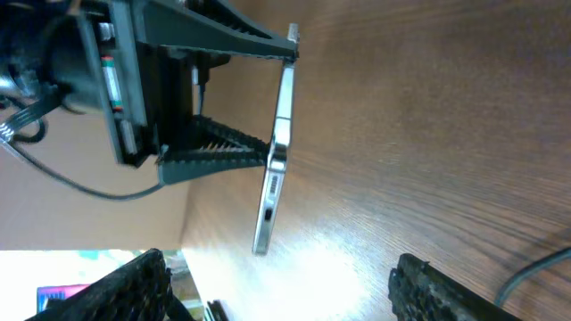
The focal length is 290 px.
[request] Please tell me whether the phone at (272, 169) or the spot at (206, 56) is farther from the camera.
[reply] spot at (206, 56)
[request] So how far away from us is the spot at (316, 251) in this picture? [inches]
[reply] 13.2
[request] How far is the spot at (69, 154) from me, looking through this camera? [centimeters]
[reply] 69.5
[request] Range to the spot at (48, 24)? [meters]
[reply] 0.158
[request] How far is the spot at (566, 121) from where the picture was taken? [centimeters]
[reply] 16.3
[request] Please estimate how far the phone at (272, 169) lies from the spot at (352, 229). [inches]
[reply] 7.8
